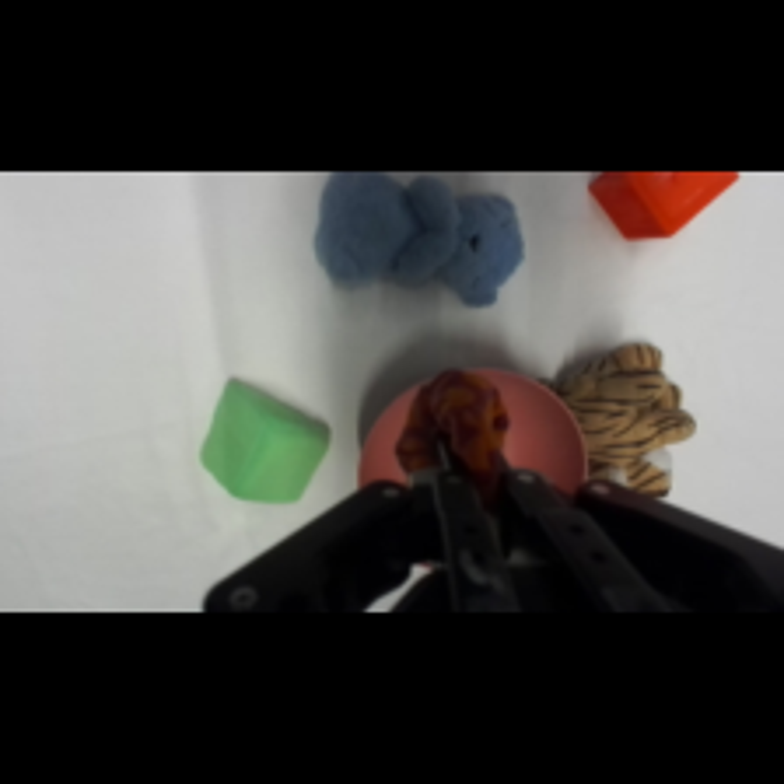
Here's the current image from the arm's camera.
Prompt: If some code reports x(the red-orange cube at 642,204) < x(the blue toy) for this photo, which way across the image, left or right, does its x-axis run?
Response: left

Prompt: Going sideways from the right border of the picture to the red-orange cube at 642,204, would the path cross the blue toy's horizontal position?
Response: no

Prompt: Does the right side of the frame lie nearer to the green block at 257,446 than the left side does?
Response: no

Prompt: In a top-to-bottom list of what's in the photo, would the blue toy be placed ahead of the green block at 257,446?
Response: yes

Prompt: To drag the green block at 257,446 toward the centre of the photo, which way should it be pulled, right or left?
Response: right

